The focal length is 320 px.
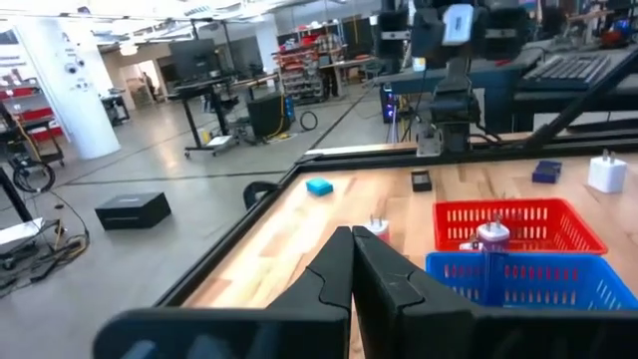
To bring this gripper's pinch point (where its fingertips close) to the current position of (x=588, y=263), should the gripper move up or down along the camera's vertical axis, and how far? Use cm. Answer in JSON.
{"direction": "down", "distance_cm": 5.5}

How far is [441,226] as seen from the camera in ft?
1.405

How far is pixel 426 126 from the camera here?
2.457 feet

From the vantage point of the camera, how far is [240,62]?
4.875 m

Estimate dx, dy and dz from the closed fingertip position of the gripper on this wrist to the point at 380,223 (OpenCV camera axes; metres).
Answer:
(0.072, 0.039, 0.343)

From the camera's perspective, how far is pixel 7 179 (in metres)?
2.681

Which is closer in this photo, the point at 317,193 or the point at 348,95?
the point at 317,193

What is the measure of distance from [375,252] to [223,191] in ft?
10.064

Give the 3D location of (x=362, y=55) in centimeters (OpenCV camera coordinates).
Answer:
(60.3, -189.4, 480.1)

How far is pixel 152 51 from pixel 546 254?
5969 mm

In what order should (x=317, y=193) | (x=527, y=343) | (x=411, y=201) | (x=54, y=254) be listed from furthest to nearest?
(x=54, y=254) > (x=317, y=193) > (x=411, y=201) > (x=527, y=343)

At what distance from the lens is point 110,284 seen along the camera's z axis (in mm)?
1966

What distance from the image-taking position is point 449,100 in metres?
0.632

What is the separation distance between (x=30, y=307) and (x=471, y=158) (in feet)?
8.265

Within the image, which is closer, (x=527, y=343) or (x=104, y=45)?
(x=527, y=343)

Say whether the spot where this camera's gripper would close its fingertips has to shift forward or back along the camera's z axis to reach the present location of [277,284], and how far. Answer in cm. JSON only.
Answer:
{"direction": "forward", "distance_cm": 31.8}

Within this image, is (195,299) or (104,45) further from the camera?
(104,45)

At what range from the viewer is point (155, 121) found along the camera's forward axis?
5.591 meters

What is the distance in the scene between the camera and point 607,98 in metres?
0.762

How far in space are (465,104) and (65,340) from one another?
6.761ft

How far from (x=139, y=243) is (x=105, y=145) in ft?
10.608

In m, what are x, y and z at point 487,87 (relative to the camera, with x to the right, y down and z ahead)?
(0.474, -0.272, 0.916)

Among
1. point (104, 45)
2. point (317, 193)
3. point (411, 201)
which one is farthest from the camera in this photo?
point (104, 45)

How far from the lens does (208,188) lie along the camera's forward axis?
3.158 m

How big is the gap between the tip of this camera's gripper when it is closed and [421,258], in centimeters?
34.7

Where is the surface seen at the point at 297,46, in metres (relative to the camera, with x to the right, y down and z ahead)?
(-0.364, -2.035, 4.816)

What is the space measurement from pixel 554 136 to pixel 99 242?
298.6 centimetres
